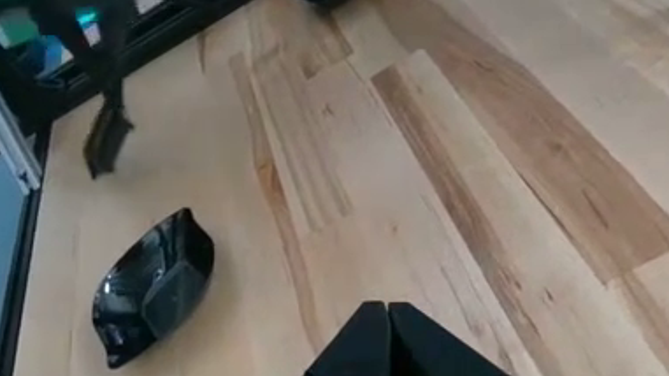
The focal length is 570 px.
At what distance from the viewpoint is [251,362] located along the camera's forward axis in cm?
31.2

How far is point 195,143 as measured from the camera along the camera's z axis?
477mm

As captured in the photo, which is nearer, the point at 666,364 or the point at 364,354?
the point at 364,354

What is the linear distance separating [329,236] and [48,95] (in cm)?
41.9

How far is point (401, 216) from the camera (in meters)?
0.333

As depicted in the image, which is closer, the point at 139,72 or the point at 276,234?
the point at 276,234

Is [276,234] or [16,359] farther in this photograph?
[16,359]

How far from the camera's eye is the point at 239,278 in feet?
1.173

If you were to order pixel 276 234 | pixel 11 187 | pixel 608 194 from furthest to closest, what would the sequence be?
1. pixel 11 187
2. pixel 276 234
3. pixel 608 194

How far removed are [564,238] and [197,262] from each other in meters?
0.207

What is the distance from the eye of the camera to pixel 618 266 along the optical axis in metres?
0.259

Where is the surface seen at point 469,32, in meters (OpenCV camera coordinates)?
(0.097, -0.110, 0.415)

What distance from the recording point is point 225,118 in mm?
481

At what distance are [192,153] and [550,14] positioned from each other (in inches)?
11.31

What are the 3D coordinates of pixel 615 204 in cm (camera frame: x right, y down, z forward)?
(13.9, 0.8, 28.0)

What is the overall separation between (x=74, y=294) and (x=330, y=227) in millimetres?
210

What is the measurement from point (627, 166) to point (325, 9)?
0.317 meters

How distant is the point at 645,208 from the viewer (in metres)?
0.272

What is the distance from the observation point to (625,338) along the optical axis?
0.237 meters

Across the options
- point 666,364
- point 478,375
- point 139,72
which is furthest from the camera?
point 139,72

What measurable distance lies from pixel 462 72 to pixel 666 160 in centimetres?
14.7

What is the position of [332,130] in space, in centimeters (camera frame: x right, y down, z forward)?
(-0.1, -4.0, 41.0)

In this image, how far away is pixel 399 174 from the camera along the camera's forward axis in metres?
0.356
